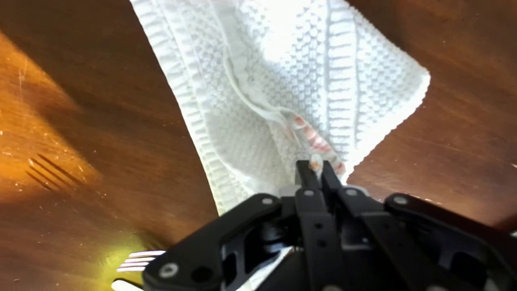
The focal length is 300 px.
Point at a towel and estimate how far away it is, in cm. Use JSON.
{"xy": [250, 133], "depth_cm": 18.3}
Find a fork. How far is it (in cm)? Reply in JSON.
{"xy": [139, 259], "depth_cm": 23.4}
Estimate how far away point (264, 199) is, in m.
0.120
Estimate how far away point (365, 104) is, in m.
0.168
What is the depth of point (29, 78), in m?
0.173
